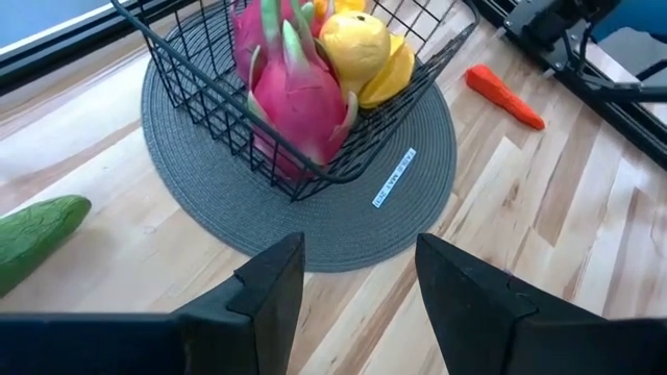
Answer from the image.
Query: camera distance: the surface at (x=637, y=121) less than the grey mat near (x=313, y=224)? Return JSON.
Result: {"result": false}
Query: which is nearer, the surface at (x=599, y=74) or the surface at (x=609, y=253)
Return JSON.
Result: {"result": "surface at (x=609, y=253)"}
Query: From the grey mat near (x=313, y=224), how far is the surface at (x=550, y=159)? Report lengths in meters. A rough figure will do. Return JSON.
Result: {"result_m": 0.38}
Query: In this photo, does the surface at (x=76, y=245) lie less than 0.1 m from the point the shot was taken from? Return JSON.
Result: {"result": false}
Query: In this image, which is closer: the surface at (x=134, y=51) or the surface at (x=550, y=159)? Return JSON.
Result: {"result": "surface at (x=134, y=51)"}
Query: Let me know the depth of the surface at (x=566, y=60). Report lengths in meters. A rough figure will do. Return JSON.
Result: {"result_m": 0.55}
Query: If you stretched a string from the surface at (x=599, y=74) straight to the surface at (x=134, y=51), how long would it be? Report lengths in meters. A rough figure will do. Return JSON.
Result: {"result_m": 0.71}
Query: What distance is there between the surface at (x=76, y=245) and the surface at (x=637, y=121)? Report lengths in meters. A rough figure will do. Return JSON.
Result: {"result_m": 0.79}
